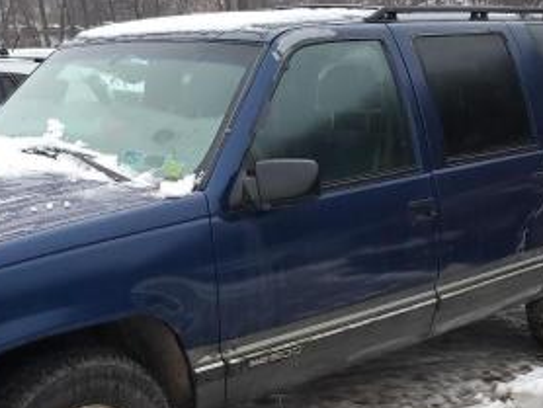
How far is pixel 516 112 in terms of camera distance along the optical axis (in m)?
5.05

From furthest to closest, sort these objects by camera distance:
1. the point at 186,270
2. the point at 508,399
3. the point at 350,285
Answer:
the point at 508,399
the point at 350,285
the point at 186,270

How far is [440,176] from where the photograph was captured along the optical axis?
14.8ft

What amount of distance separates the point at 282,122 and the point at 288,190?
412 millimetres

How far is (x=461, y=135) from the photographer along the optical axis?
185 inches

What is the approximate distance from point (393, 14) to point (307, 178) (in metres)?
1.33

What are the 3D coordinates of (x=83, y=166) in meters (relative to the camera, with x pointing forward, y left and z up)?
(3.88, 0.77, 0.15)

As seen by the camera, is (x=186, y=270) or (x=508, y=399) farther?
(x=508, y=399)

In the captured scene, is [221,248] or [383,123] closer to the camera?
[221,248]

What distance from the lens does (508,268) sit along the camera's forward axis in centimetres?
499

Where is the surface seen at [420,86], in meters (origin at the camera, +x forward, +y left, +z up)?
(4.54, -0.68, 0.53)

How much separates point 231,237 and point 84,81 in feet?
4.35

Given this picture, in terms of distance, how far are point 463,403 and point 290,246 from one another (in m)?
1.73

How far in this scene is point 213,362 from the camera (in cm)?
363

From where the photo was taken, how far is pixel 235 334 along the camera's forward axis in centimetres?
368

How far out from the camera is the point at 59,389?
10.2ft

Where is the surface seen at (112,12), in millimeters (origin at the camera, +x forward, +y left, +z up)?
(53579, 8831, 10514)

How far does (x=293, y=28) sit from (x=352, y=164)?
627mm

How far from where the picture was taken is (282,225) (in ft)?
12.4

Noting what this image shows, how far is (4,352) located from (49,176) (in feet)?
3.16

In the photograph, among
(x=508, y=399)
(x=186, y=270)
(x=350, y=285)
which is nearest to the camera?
(x=186, y=270)

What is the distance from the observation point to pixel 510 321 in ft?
21.3

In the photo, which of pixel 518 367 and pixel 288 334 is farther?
pixel 518 367
